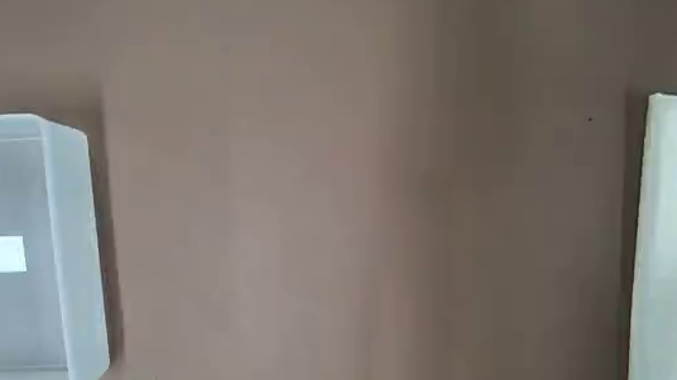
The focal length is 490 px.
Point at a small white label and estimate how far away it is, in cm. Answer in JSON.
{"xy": [9, 249], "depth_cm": 61.3}
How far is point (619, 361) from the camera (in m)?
0.612
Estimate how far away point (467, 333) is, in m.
0.612
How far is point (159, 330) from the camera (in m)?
0.623
